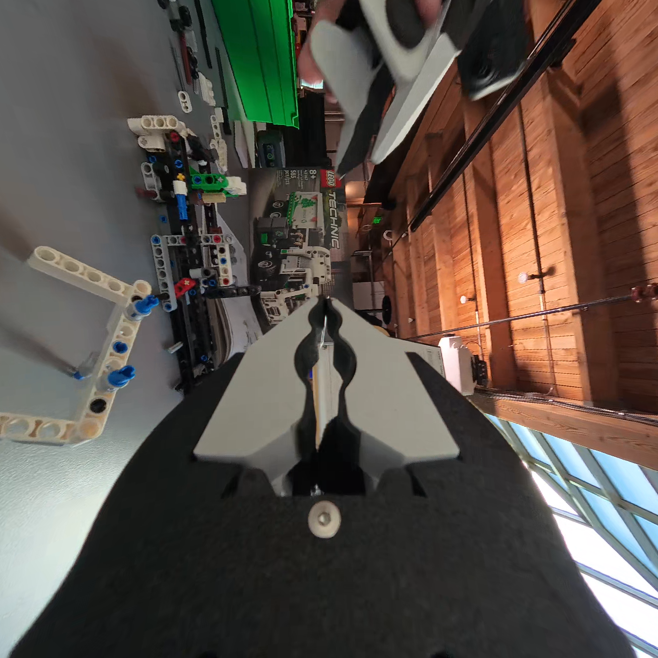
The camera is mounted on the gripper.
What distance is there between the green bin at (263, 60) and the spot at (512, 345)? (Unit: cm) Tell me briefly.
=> The estimated distance from the spot at (512, 345) to the green bin at (263, 60) is 409.0 centimetres.
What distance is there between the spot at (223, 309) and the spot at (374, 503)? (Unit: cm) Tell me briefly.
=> The estimated distance from the spot at (374, 503) to the spot at (223, 309) is 27.4 centimetres.
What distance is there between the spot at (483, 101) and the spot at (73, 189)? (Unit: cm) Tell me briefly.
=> The estimated distance from the spot at (73, 189) to the spot at (483, 101) is 538.8 centimetres.
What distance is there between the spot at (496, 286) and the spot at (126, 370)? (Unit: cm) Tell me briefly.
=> The estimated distance from the spot at (126, 370) to the spot at (496, 286) is 429.9 centimetres.
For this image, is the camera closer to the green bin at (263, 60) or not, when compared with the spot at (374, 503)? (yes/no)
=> no
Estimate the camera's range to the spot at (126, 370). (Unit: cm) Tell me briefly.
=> In this image, the depth of the spot at (126, 370) is roughly 9.9 centimetres.
